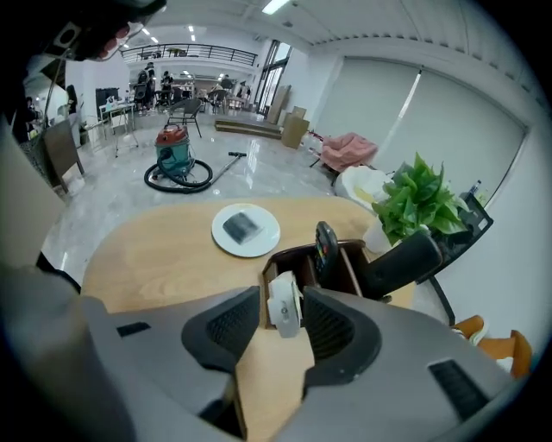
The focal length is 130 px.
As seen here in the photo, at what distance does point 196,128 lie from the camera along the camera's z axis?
2300mm

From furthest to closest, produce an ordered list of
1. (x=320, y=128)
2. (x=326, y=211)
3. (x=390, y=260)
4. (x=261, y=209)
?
1. (x=320, y=128)
2. (x=326, y=211)
3. (x=261, y=209)
4. (x=390, y=260)

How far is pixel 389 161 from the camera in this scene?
1.590 m

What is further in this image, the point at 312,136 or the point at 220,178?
the point at 312,136

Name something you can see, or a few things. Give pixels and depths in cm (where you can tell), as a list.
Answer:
- white remote control [282, 310]
- black remote [326, 251]: 12.7 cm
- dark brown organizer box [274, 264]: 19.1 cm

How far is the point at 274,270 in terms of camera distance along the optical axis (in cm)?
18.5

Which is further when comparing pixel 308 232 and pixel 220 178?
pixel 220 178

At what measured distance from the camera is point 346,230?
40.5cm

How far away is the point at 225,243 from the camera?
24.6cm

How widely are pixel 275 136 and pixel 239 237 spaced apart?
3.567 m

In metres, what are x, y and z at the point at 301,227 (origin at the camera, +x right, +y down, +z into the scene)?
(0.065, 0.016, 0.352)

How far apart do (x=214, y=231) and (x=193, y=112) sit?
2.380m

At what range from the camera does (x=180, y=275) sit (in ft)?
0.603

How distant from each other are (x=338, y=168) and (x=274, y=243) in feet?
6.414

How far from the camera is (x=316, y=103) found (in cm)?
232.4

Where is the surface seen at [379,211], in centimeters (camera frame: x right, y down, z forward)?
(30.3, -2.9, 33.1)

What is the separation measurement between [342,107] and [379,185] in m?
1.887

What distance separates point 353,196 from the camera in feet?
4.578
